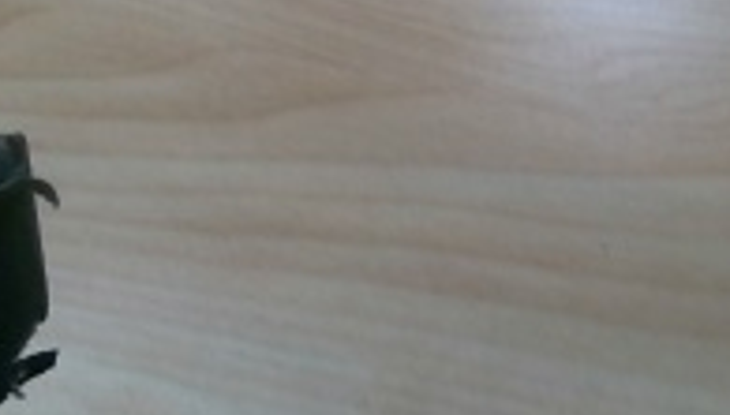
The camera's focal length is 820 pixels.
[INFO] the surface at x=424, y=76 vs the surface at x=368, y=252 farther: The surface at x=424, y=76.
[INFO] point-to-point distance the surface at x=424, y=76–the surface at x=166, y=114: 63 millimetres.
[INFO] the surface at x=260, y=312 vs the surface at x=166, y=114 farther: The surface at x=166, y=114.
[INFO] depth of the surface at x=372, y=143: 187 millimetres.
[INFO] depth to the surface at x=73, y=364: 157 millimetres.
[INFO] the surface at x=260, y=312 to the surface at x=73, y=364 dist: 36 millimetres.
